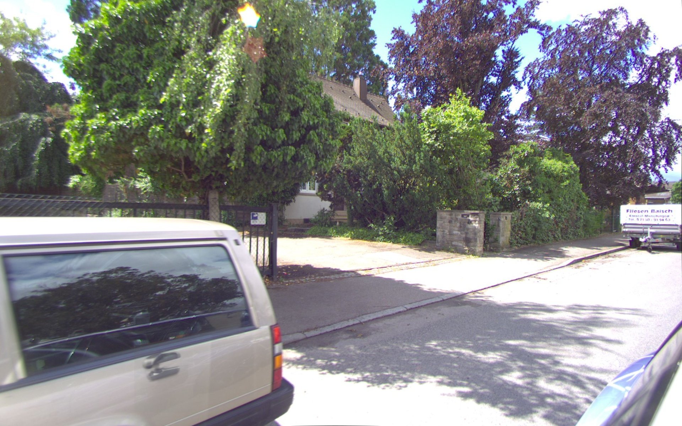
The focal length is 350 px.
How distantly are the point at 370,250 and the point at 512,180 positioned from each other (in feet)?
28.4

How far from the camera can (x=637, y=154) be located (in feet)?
66.7

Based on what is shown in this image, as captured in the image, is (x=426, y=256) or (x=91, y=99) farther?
(x=426, y=256)

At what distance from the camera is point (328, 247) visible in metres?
10.9

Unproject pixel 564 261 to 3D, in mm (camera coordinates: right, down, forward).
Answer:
(6499, 1446, 10052)

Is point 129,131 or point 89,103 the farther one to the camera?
point 89,103

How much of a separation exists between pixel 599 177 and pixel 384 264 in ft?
58.1

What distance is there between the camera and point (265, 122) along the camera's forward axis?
5.18m

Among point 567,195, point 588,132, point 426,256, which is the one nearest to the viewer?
point 426,256

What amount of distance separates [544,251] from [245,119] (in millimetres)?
11135

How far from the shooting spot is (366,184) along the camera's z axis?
13649 millimetres

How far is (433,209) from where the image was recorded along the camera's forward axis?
40.7 ft

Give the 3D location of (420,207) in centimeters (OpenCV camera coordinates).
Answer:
(301, -4, 1272)

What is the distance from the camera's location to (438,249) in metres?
11.4

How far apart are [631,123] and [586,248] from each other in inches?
556

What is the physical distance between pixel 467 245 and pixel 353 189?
5.51 m

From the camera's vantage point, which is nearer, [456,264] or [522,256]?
[456,264]

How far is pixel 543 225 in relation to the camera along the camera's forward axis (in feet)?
44.5

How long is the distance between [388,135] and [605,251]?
28.2ft

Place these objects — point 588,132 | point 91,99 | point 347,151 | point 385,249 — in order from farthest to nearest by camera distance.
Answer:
point 588,132
point 347,151
point 385,249
point 91,99

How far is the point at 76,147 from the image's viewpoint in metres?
5.18

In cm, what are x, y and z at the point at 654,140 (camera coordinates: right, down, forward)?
(1690, -352, 1872)

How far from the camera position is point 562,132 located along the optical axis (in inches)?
900
